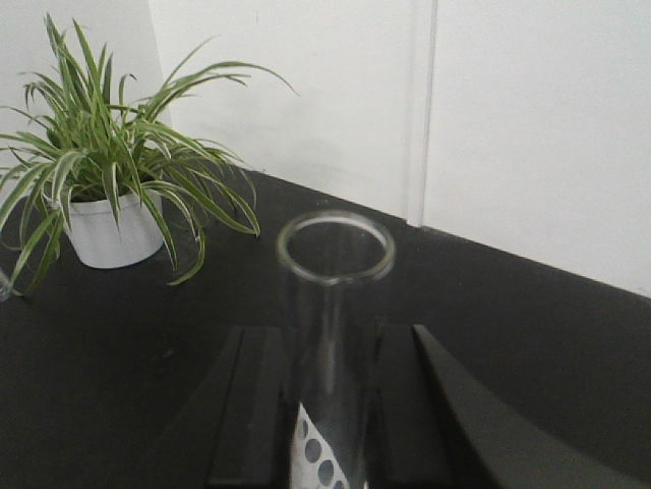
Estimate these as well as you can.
**Question:** How far away does pixel (564,134) sit from the point where this was shot? No need to be exact.
**Answer:** Somewhere near 69 cm.

**Question:** Is pixel (594,124) nearer to the point the photo was taken from than pixel (464,168)?
**Answer:** yes

**Question:** Give me the range from the camera to pixel (395,195). No need to be exact.
**Answer:** I'd say 92 cm.

**Question:** Can you tell me whether pixel (155,159) or pixel (265,169) is closer to the camera?
**Answer:** Pretty sure it's pixel (155,159).

**Question:** Pixel (195,229) — depth? No need to be exact.
**Answer:** Depth: 92 cm.

